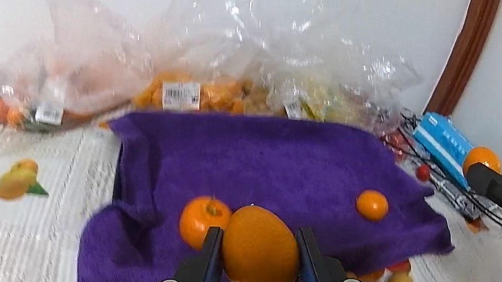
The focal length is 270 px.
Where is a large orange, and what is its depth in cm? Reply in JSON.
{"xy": [260, 249], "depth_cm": 9.8}
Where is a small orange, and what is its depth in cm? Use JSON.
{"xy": [373, 205], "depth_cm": 27.2}
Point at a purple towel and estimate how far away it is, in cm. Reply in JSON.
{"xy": [306, 171], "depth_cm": 33.0}
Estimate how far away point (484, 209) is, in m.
0.34
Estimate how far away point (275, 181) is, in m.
0.30
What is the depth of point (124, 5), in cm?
33.9
